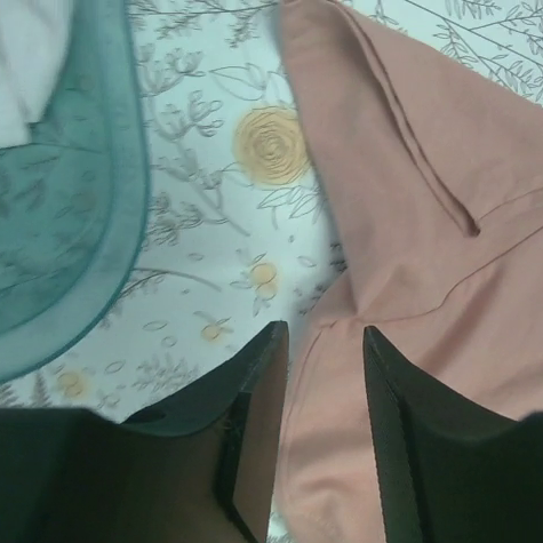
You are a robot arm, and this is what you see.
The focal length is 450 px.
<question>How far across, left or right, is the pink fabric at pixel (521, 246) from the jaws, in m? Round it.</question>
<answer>Right 0.11 m</answer>
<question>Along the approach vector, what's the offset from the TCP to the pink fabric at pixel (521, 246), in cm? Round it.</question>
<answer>10 cm</answer>
